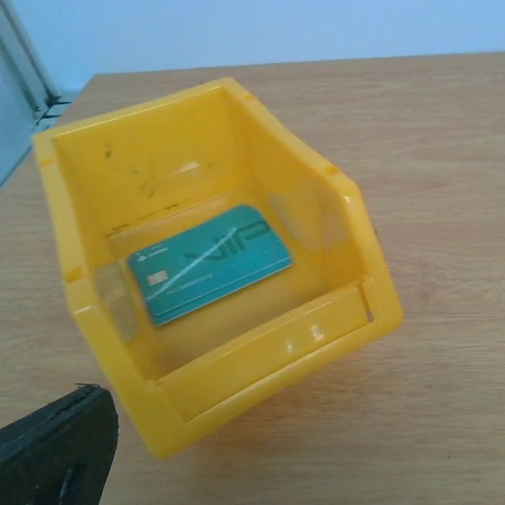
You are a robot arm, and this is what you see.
If a camera's view just spans the yellow bin @ (137, 174), would the teal card @ (209, 260) at that same distance fit inside it too? Yes.
If both were equally far from the lens, would the teal card @ (209, 260) block more of the view behind it than the yellow bin @ (137, 174)? No.
Which half of the photo would a careless crop have to discard to lose the part of the yellow bin @ (137, 174), right or left? Left.
